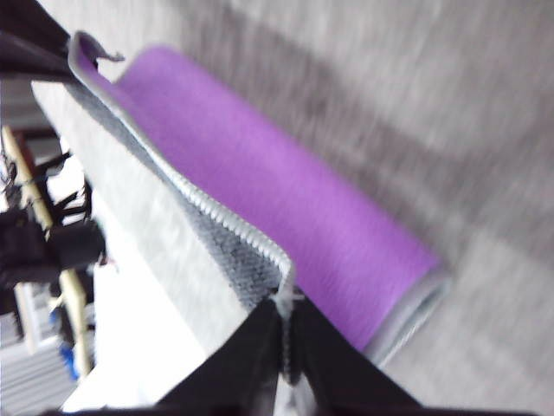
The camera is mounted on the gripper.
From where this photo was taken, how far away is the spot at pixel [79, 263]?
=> 53.3cm
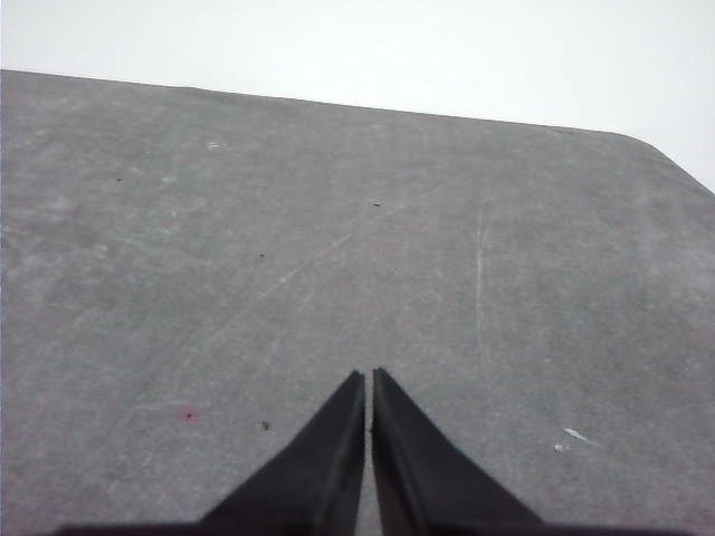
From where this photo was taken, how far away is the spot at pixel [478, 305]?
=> 34.1cm
